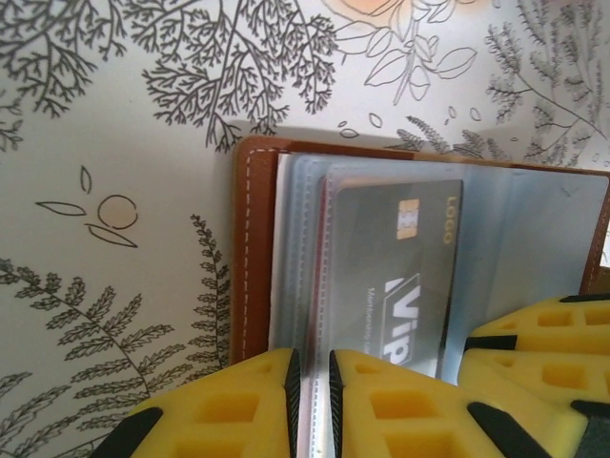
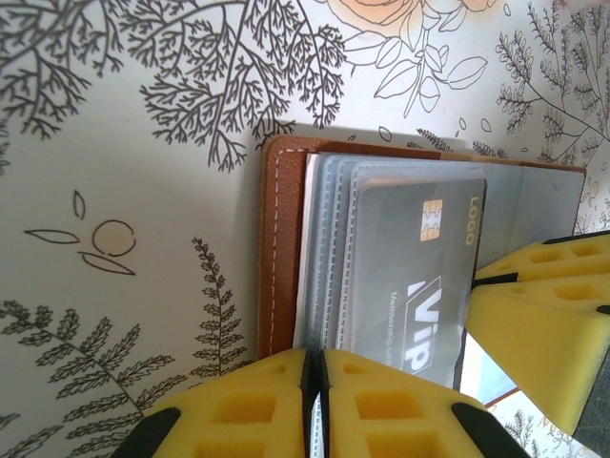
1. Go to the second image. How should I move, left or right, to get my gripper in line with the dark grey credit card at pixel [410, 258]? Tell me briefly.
Right.
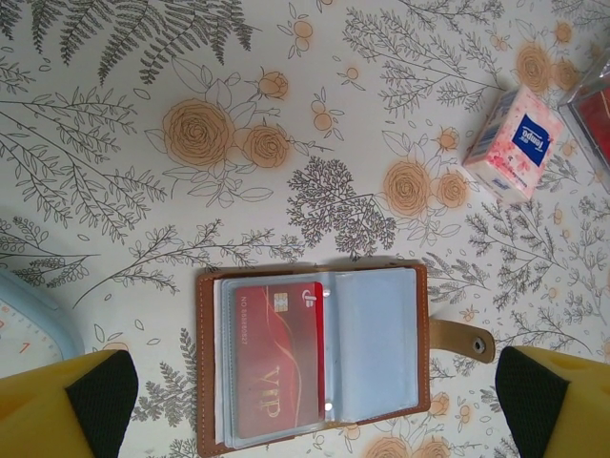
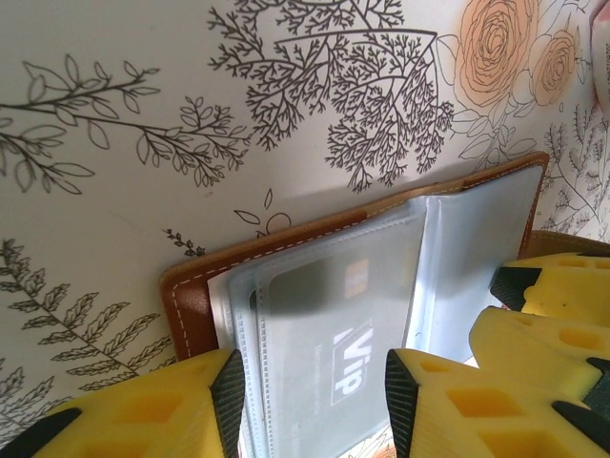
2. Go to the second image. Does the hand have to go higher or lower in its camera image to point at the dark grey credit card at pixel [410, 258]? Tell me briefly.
Needs to go up.
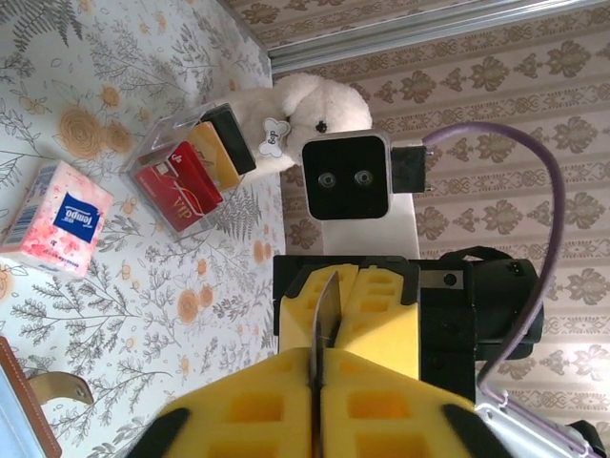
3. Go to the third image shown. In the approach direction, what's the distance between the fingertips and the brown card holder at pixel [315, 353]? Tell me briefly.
About 10.1 cm.
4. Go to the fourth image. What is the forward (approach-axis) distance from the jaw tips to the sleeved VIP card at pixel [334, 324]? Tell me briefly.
Approx. 1.6 cm.
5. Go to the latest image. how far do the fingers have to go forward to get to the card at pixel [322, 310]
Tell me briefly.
1.4 cm forward.
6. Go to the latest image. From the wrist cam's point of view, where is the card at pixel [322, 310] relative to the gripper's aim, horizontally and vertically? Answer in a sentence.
The move is 0.2 cm right and 0.7 cm up.
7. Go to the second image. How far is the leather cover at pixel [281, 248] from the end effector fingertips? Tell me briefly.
Looks like 3.2 cm.
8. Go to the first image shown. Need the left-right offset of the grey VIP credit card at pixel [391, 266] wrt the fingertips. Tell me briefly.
Just about 2.2 cm right.
